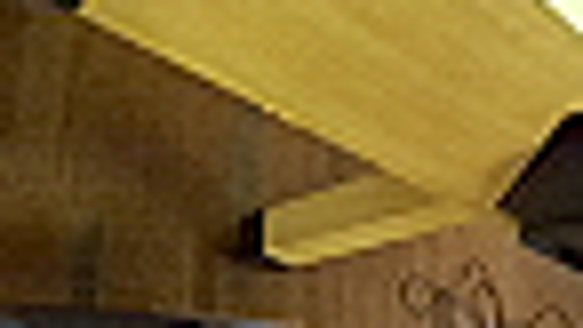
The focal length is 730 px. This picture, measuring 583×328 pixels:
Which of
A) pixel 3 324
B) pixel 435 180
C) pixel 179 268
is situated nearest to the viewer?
pixel 435 180

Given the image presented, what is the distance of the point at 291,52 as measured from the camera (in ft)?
1.051

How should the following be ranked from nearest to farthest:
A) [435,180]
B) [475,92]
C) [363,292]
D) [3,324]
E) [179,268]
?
1. [475,92]
2. [435,180]
3. [3,324]
4. [179,268]
5. [363,292]

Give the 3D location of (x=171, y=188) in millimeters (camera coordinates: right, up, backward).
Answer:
(-191, -39, -1142)

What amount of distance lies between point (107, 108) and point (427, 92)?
0.831m

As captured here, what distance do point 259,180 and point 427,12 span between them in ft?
3.292

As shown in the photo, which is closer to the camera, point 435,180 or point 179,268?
point 435,180

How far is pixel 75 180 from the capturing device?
3.368 ft

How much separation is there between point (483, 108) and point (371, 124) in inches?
2.16

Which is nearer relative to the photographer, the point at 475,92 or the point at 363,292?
the point at 475,92

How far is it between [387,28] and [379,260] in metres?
1.192

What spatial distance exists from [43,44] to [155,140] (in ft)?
0.723

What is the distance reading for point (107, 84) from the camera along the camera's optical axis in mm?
1110

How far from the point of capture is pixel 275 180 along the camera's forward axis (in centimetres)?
131.1

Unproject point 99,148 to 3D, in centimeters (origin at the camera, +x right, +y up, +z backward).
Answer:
(-28.6, 2.3, -106.8)

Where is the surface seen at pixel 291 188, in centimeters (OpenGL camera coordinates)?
(-0.2, -4.5, -133.0)

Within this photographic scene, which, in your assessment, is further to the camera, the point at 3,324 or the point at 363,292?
the point at 363,292

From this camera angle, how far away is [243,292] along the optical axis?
1.191m

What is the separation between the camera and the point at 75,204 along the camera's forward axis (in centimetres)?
101.6

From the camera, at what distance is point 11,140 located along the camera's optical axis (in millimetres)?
972

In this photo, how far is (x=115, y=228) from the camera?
105.3 centimetres

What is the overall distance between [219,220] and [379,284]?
410 millimetres

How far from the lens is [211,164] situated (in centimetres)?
121.4
